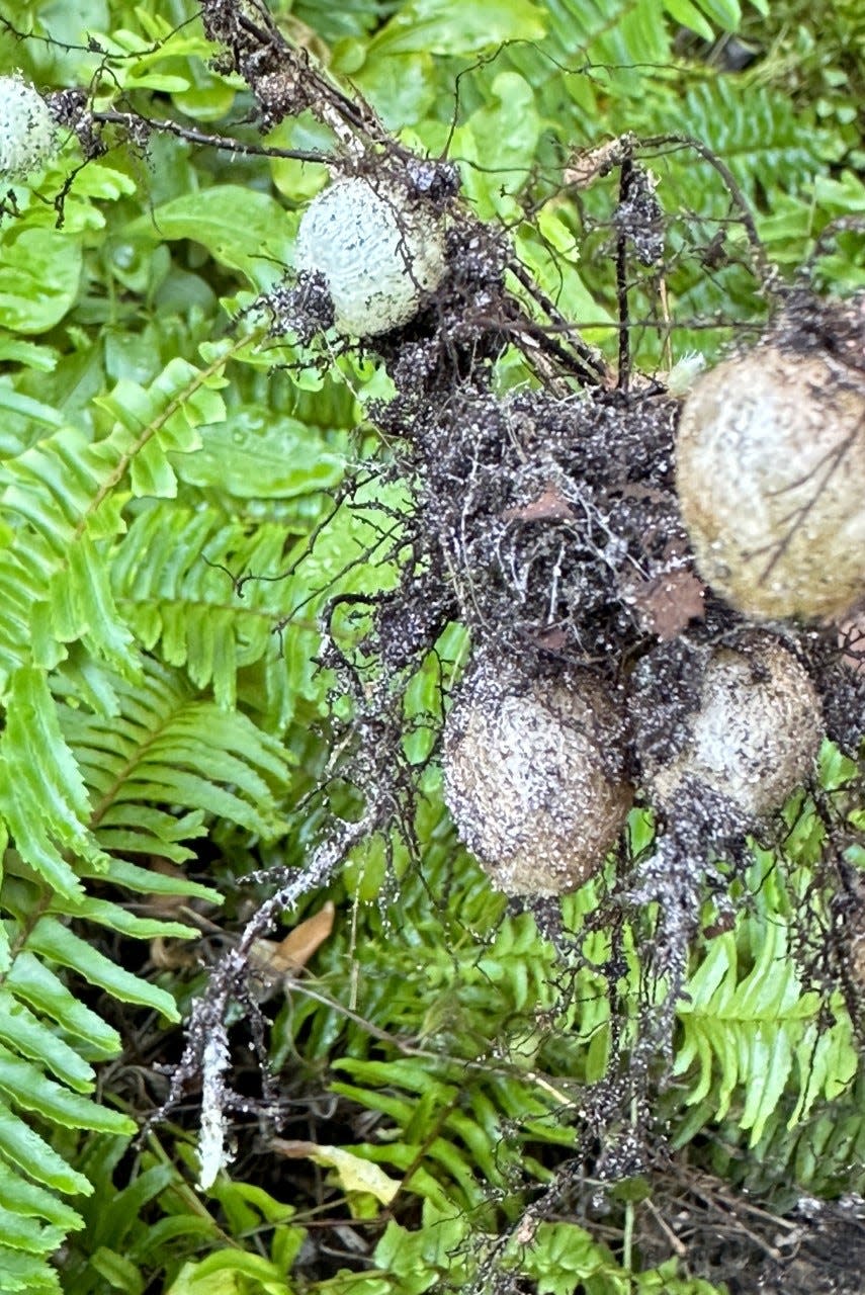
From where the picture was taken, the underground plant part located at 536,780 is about 21.6 centimeters away.
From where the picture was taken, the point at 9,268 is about 30.6 centimeters away.
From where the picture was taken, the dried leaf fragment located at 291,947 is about 32.6 centimeters away.
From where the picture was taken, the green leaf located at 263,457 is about 31.3 centimeters away.
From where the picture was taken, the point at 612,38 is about 35.1 centimeters away.
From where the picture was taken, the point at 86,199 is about 29.5 centimeters away.
